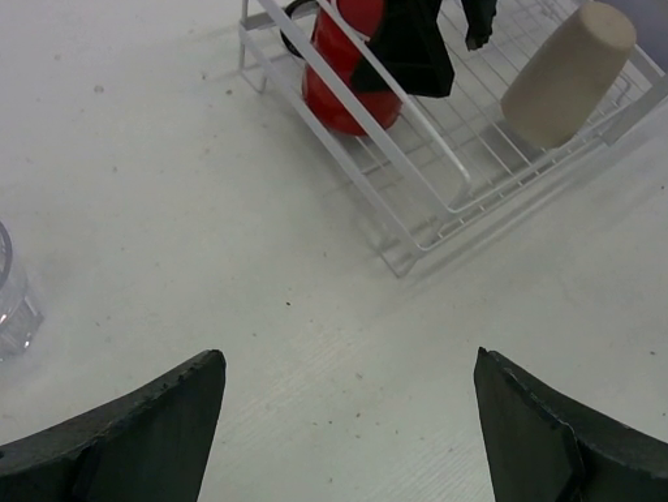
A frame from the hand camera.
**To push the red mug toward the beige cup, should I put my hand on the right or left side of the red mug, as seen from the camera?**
left

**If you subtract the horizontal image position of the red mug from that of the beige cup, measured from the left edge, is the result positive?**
yes

